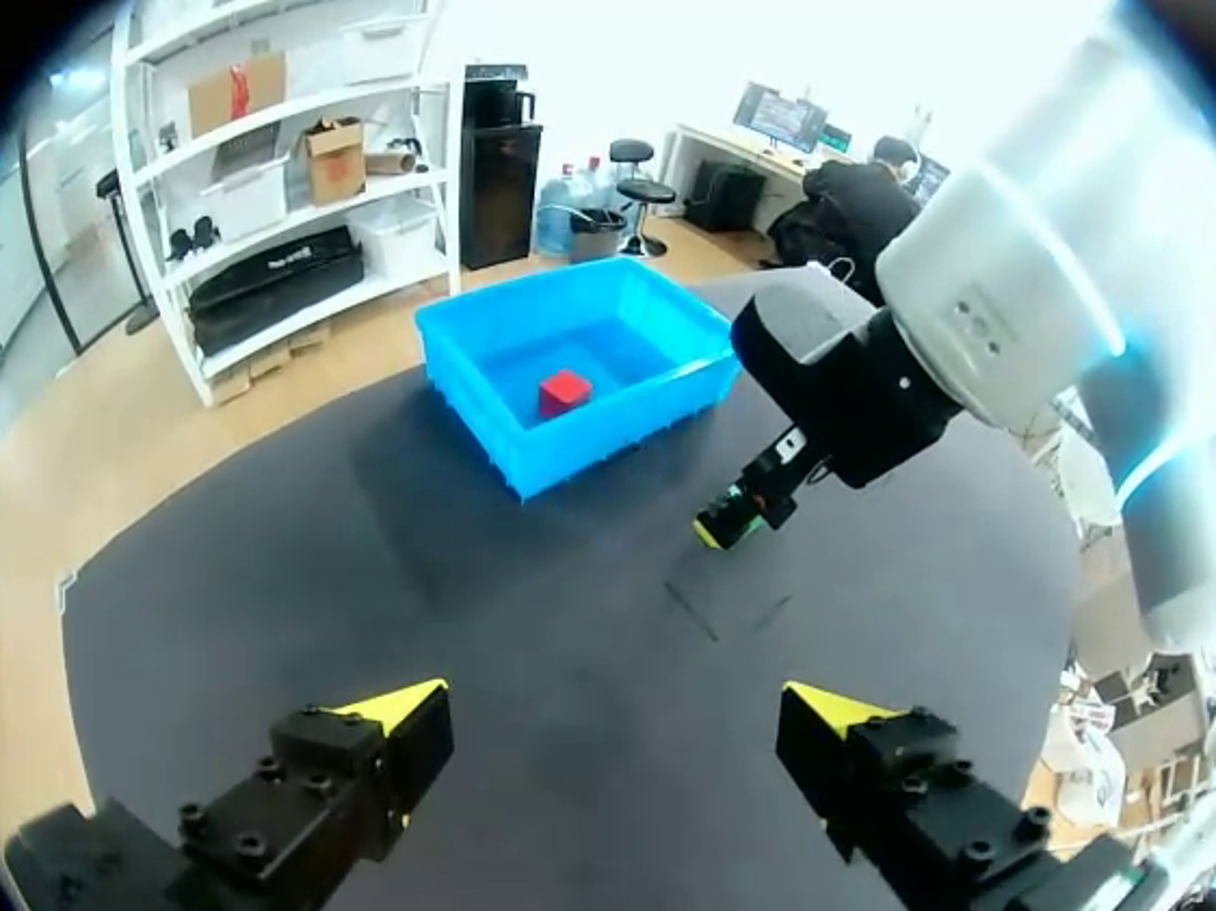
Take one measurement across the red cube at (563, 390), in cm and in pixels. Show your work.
Actual size ≈ 4.0 cm
Edge pixels: (539, 403), (585, 380)
Size in the image = √((585 - 539)² + (403 - 380)²) = 51 px
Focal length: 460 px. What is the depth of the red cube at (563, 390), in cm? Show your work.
Depth = focal length · actual size / size in the image = 460 · 4.0 / 51 = 36.1 cm
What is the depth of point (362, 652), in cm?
23.8
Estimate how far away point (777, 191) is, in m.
2.182
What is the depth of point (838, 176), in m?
1.224
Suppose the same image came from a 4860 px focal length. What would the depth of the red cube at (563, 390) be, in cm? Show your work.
Depth = focal length · actual size / size in the image = 4860 · 4.0 / 51 = 381.2 cm
